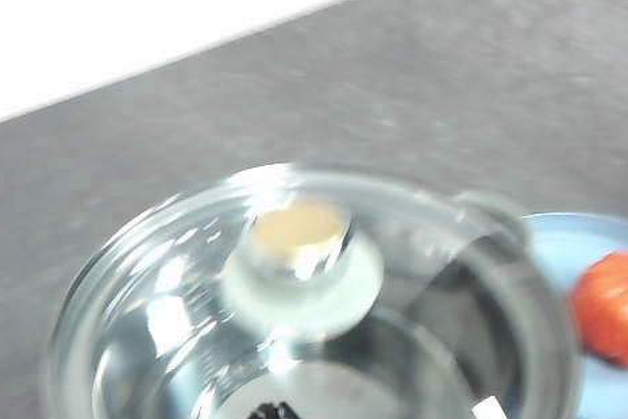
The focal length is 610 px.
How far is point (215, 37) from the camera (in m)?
0.799
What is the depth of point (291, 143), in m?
0.640
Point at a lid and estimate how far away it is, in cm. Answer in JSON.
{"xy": [369, 302], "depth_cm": 25.2}
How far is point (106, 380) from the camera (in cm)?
30.4
